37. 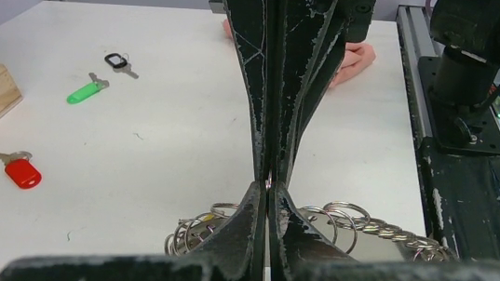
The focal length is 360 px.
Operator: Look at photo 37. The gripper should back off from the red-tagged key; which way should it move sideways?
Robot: Right.
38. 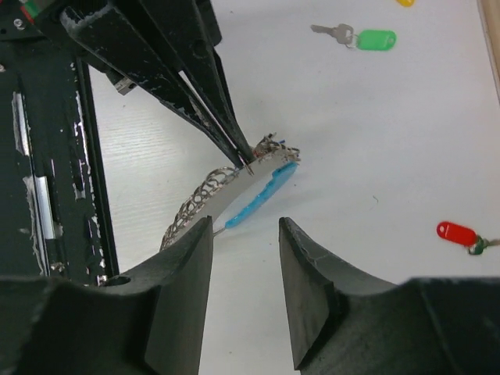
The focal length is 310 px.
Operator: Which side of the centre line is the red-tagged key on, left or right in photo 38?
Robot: Right.
